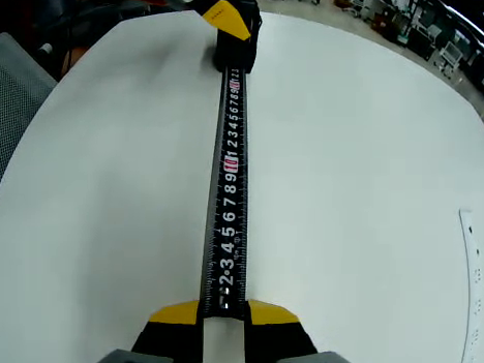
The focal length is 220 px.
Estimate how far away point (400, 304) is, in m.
0.121
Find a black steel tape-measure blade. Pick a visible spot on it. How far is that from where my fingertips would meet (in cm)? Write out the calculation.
Where the fingertips would meet: at (234, 297), depth: about 12.5 cm
Black steel tape-measure blade: at (224, 266), depth: about 12.2 cm
Forward = object depth - fingertip depth = 12.2 - 12.5 = -0.3 cm
Right of the fingertips: about -0.6 cm
Down from the fingertips: about -2.2 cm
Total distance = sqrt(forward^2 + right^2 + down^2) = sqrt((-0.3)^2 + (-0.6)^2 + (-2.2)^2) = 2.3 cm
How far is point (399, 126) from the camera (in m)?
0.206
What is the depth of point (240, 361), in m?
0.110
